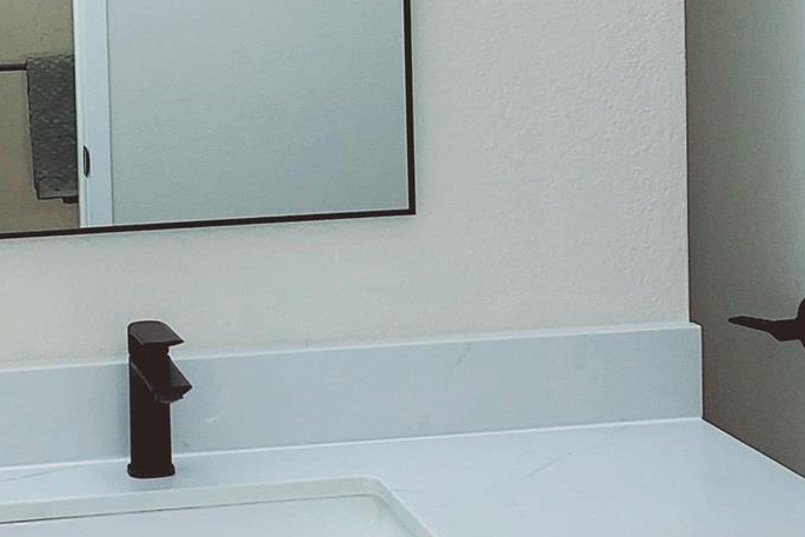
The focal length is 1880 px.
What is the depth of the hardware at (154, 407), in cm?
190.7
